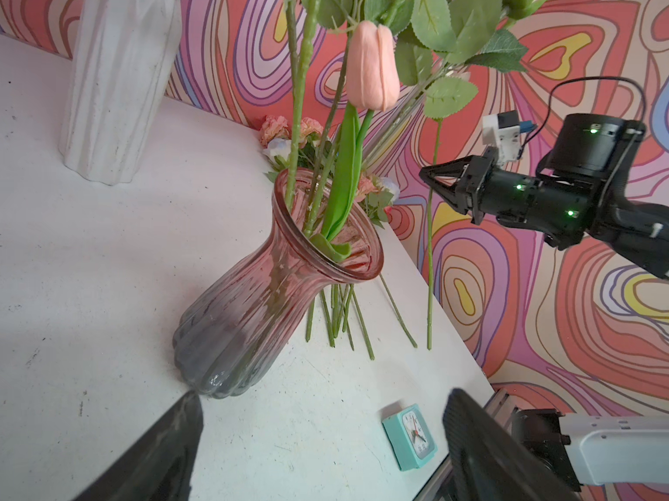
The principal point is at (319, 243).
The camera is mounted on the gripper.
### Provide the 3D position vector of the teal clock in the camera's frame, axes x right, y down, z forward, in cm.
(11.9, 25.2, 39.2)

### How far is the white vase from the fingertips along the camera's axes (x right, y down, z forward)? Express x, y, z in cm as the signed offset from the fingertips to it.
(-17.0, -23.4, 16.4)

